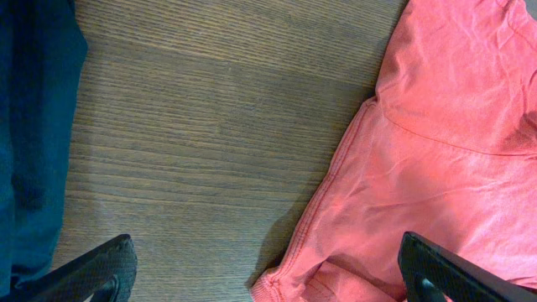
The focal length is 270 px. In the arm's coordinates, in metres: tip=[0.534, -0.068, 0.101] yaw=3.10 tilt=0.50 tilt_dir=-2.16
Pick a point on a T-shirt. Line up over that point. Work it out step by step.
T-shirt: at (431, 175)
Going straight down, the gripper lands at: (227, 192)
Gap right in the image ~ 0.185 m
Gap up in the image ~ 0.009 m
Image right, in the arm's axes = (cos(yaw), sin(yaw)) = (cos(3.10), sin(3.10)) = (-0.999, 0.042)
Image up, in the arm's axes = (-sin(yaw), cos(yaw)) = (-0.042, -0.999)
Move = gap right * image right + gap up * image up = 0.185 * (-0.999, 0.042) + 0.009 * (-0.042, -0.999) = (-0.185, -0.001) m
New position = tip + move = (0.534, -0.068) + (-0.185, -0.001) = (0.349, -0.069) m
Distance to move = sqrt((-0.185)**2 + (-0.001)**2) = 0.185 m
Lined up before the move (within 0.02 m)? 0.185 >= 0.02, so no
